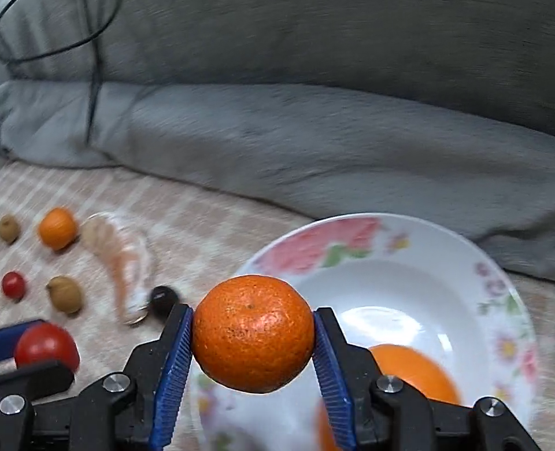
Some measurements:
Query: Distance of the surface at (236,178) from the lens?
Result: approximately 262 millimetres
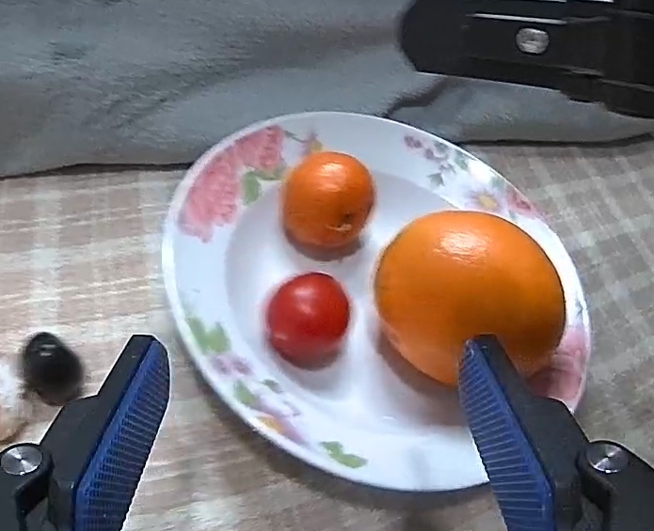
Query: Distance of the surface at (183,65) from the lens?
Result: approximately 247 millimetres
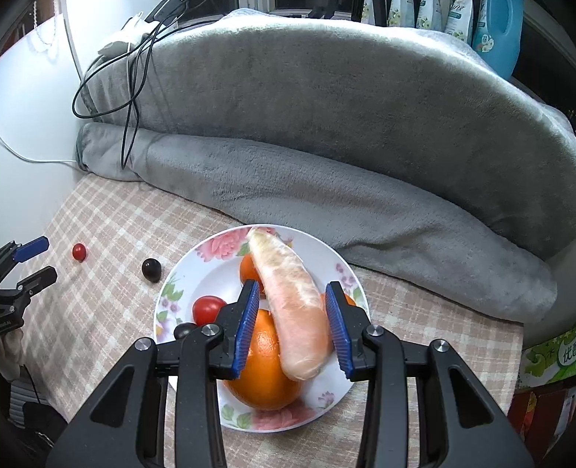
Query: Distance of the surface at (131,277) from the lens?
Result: approximately 222 millimetres
